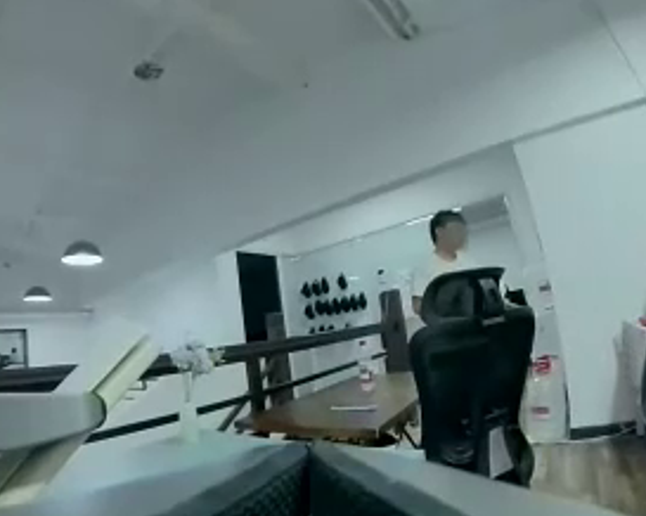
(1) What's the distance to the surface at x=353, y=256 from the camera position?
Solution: 16.3 ft.
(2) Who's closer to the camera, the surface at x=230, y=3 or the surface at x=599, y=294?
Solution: The surface at x=599, y=294.
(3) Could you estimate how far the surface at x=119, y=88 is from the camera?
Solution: 9.3 ft.
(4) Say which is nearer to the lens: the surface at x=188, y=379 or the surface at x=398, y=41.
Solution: The surface at x=188, y=379.
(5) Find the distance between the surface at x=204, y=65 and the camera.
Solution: 9.6 ft.
